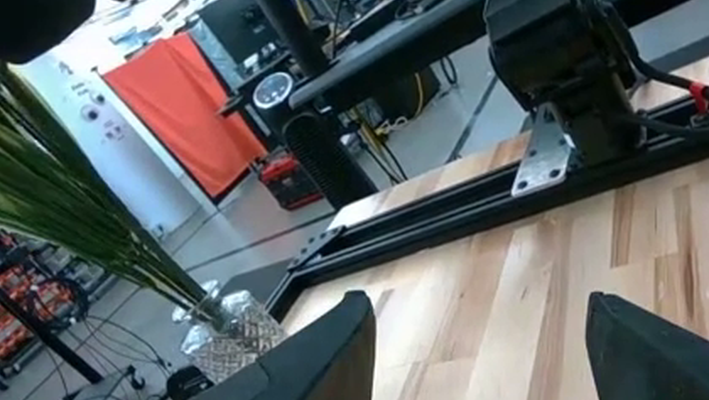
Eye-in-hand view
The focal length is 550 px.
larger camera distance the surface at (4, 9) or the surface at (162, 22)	The surface at (162, 22)
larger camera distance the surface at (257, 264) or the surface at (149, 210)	The surface at (149, 210)
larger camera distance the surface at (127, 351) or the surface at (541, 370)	The surface at (127, 351)
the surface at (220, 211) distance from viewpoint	561 cm
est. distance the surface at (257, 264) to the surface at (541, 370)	347 cm
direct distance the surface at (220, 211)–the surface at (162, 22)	188 cm
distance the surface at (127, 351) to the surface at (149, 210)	267 cm
